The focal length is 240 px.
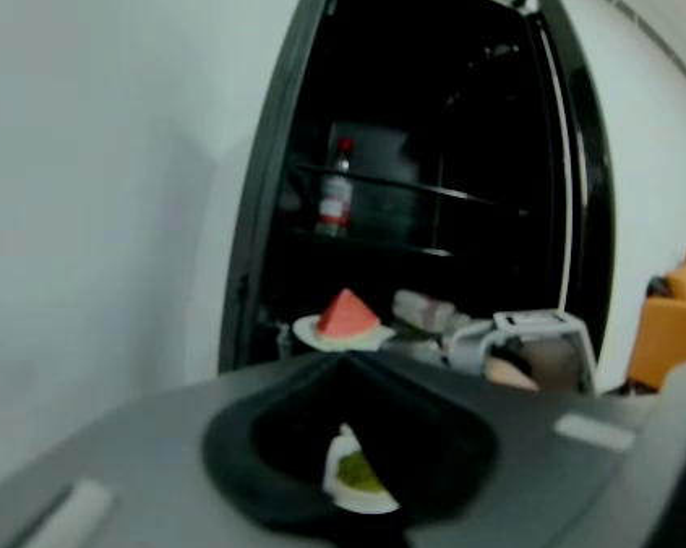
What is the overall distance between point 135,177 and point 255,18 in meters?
0.65

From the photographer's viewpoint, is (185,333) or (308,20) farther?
(185,333)

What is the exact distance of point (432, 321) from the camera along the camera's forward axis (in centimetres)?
41.4

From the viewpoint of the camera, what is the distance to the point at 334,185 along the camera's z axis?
1.499 ft

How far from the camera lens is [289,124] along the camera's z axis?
0.21 meters

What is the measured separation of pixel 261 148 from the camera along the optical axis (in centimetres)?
20.7

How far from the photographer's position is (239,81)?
537 mm

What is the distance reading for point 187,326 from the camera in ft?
1.94

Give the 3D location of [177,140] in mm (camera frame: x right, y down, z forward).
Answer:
(-353, -270, 405)

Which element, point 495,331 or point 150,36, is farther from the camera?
point 150,36

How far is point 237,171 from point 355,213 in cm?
33.3

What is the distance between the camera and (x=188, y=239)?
1.758 ft

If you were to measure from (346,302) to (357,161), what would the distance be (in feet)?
1.13

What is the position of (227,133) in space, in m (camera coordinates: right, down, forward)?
(-0.314, -0.369, 0.550)

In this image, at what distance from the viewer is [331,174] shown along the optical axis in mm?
255

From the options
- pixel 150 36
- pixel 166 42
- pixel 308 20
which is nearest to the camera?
pixel 308 20

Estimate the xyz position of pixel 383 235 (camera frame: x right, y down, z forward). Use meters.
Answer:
(0.090, -0.083, 0.530)

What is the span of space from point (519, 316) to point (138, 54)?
633mm

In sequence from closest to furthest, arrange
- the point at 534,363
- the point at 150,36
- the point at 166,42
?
the point at 534,363, the point at 150,36, the point at 166,42

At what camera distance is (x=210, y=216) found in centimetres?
57.1

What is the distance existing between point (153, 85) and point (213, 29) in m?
0.25

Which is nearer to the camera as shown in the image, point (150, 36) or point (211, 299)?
point (150, 36)

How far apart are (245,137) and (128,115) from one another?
1.055 ft
